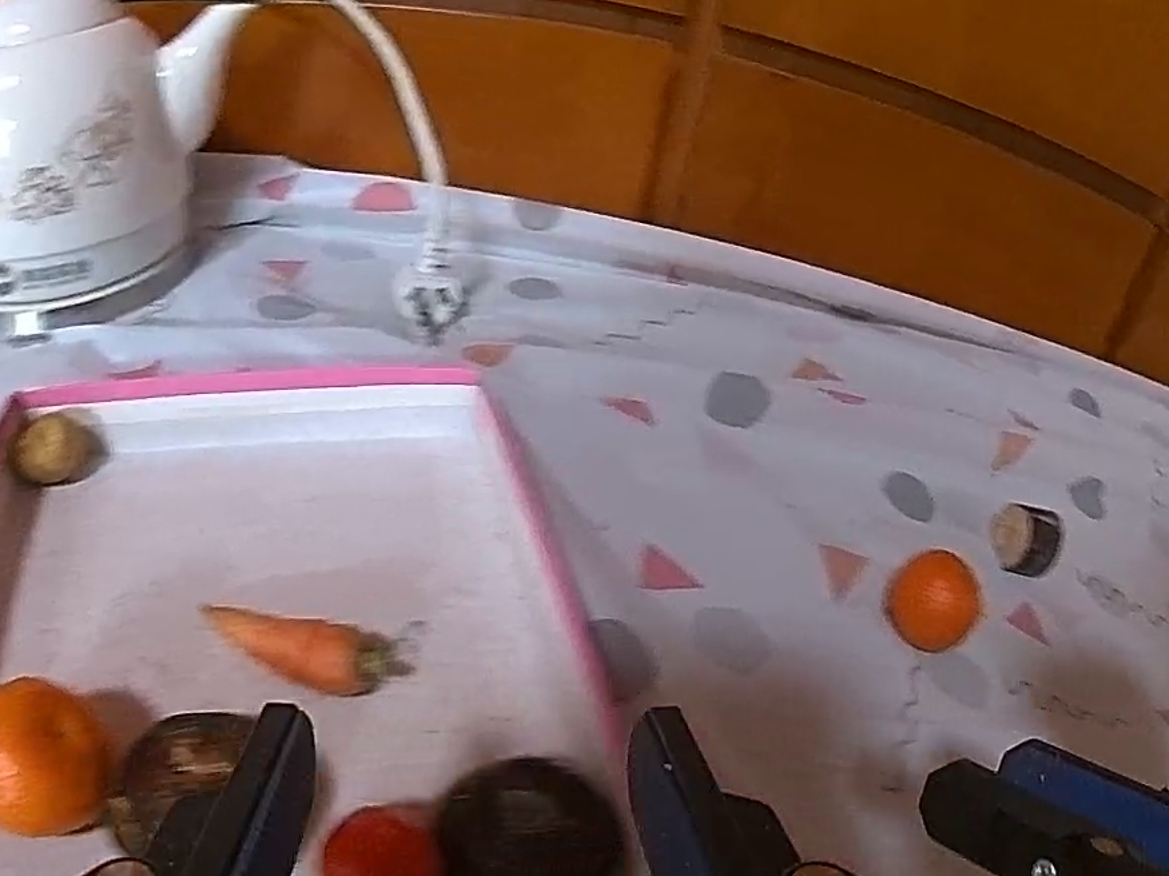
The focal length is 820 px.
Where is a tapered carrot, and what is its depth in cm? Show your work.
Pixel: (302, 645)
Endpoints: (221, 638), (407, 671)
Size in pixels = sqrt((407 - 221)^2 + (671 - 638)^2) = 189 px
True size ≈ 5.7 cm
Depth = focal length * true size / size in pixels = 820 * 5.7 / 189 = 24.7 cm
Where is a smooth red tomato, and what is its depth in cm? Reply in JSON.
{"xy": [382, 861], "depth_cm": 17.3}
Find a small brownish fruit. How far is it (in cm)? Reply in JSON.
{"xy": [56, 446], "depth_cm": 27.4}
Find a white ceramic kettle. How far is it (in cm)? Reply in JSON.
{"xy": [60, 162], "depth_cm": 32.7}
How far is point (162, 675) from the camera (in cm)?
22.9
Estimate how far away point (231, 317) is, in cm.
38.0
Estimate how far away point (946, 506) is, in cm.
36.1
